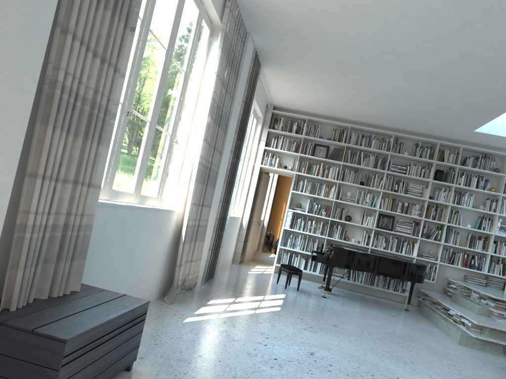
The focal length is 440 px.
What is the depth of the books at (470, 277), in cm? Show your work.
Edges: (463, 277), (485, 281)
Real size ≈ 40.9 cm
Apparent size = √((485 - 463)² + (281 - 277)²) = 22 px
Depth = focal length · real size / apparent size = 440 · 40.9 / 22 = 818.0 cm
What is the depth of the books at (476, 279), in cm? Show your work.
Edges: (463, 278), (486, 283)
Real size ≈ 43.1 cm
Apparent size = √((486 - 463)² + (283 - 278)²) = 24 px
Depth = focal length · real size / apparent size = 440 · 43.1 / 24 = 790.2 cm
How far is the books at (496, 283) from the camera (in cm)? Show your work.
Edges: (486, 283), (504, 283)
Real size ≈ 32.6 cm
Apparent size = 504 - 486 = 18 px
Depth = focal length · real size / apparent size = 440 · 32.6 / 18 = 796.9 cm
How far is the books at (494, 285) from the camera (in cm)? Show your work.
Edges: (486, 285), (503, 285)
Real size ≈ 32.1 cm
Apparent size = 503 - 486 = 17 px
Depth = focal length · real size / apparent size = 440 · 32.1 / 17 = 830.8 cm
